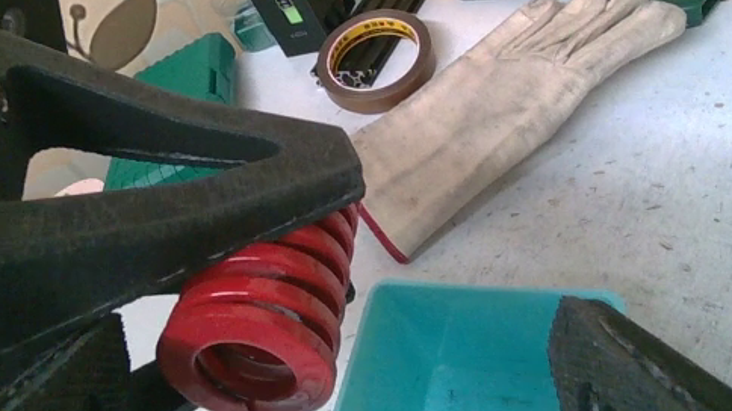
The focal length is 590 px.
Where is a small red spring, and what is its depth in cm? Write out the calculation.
Pixel: (254, 372)
Edges: (180, 296), (342, 318)
Size in the image = sqrt((342 - 180)^2 + (318 - 296)^2) = 163 px
Actual size: about 2.7 cm
Distance = focal length * actual size / size in the image = 590 * 2.7 / 163 = 9.8 cm
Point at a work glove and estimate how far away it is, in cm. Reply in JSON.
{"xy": [496, 105], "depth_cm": 38.9}
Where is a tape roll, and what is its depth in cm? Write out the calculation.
Pixel: (372, 24)
Edges: (328, 94), (423, 25)
Size in the image = sqrt((423 - 328)^2 + (94 - 25)^2) = 117 px
Actual size: about 9.9 cm
Distance = focal length * actual size / size in the image = 590 * 9.9 / 117 = 49.9 cm
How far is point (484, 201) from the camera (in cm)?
37.1
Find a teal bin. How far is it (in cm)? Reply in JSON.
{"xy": [445, 405], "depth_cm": 28.9}
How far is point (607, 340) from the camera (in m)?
0.074
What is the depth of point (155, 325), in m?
0.425
